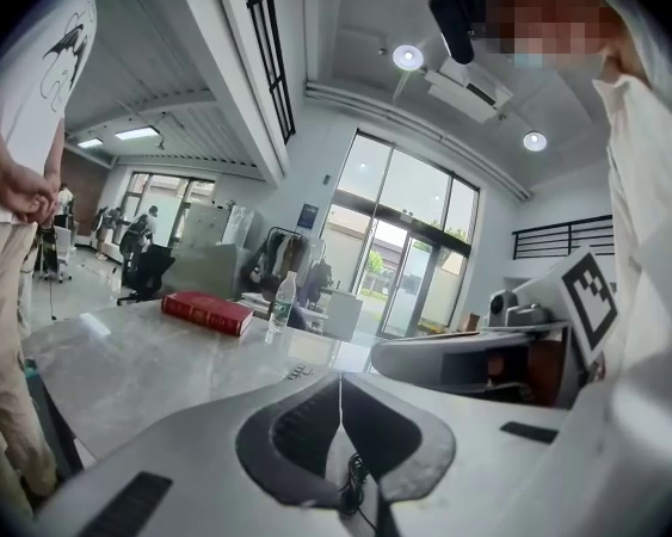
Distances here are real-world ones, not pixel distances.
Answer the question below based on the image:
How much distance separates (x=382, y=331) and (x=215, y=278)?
10.242 ft

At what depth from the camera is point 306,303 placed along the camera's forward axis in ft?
9.06

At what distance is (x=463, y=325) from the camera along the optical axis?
3.19 m

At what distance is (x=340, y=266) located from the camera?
3.33 meters

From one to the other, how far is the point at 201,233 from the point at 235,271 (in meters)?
0.94

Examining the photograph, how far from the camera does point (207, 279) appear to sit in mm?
2228

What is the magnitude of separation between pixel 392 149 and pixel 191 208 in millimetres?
4011

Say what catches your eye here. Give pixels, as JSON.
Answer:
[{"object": "cable", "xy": [353, 483]}]

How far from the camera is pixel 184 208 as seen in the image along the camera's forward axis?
9.415 ft

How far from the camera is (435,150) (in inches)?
130.91

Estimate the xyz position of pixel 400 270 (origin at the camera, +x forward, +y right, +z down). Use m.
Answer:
(3.510, 1.299, 0.025)

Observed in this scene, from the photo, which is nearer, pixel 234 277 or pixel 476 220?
pixel 234 277

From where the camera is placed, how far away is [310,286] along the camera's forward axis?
110.05 inches

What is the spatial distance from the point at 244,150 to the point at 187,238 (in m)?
1.64

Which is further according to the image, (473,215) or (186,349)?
(473,215)

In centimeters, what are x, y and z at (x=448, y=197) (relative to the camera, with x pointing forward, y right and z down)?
(360.8, 252.8, -166.0)

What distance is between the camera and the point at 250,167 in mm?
2877

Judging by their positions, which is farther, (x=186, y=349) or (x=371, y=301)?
(x=371, y=301)
